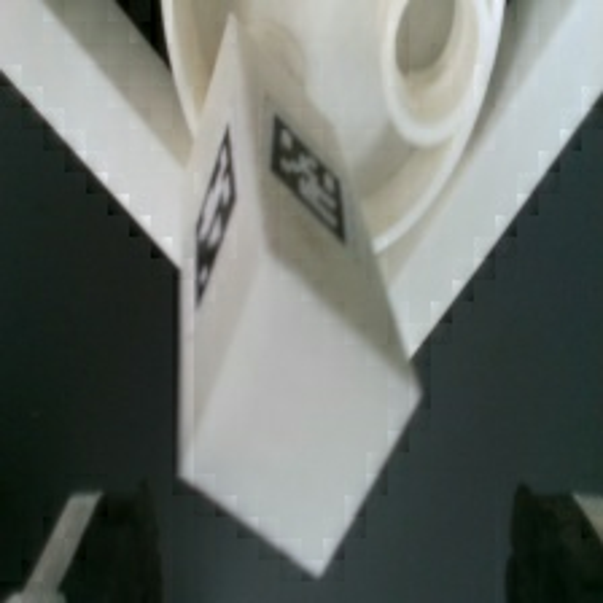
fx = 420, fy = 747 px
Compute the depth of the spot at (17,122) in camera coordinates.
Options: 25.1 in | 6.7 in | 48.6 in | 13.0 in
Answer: 6.7 in
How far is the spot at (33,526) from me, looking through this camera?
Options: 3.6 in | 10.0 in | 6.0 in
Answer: 10.0 in
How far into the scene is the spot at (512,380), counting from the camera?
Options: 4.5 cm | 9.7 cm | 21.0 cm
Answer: 21.0 cm
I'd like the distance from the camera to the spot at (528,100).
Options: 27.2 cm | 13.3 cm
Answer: 13.3 cm
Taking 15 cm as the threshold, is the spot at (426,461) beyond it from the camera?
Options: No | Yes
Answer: Yes
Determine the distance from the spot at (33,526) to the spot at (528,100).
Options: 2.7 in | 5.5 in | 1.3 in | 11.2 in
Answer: 11.2 in
